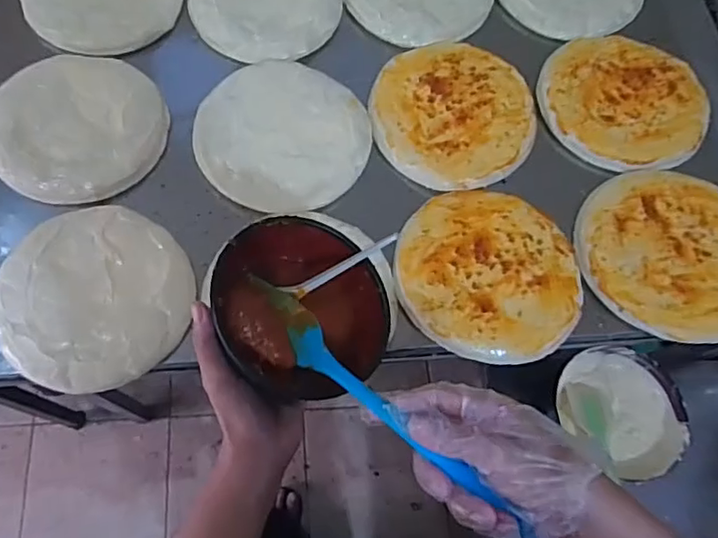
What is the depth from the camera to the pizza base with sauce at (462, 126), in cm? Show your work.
Edges: (370, 116), (536, 116)
True span across the line of sight ≈ 20.5 cm
Apparent span = 536 - 370 = 166 px
Focal length ≈ 580 px
Depth = focal length · true span / apparent span = 580 · 20.5 / 166 = 71.6 cm
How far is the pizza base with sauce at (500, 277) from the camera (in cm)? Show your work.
Edges: (394, 277), (581, 277)
True span across the line of sight ≈ 20.1 cm
Apparent span = 581 - 394 = 187 px
Depth = focal length · true span / apparent span = 580 · 20.1 / 187 = 62.3 cm
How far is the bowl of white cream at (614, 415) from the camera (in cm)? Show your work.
Edges: (570, 359), (676, 464)
True span across the line of sight ≈ 19.2 cm
Apparent span = √((676 - 570)² + (464 - 359)²) = 149 px
Depth = focal length · true span / apparent span = 580 · 19.2 / 149 = 74.7 cm
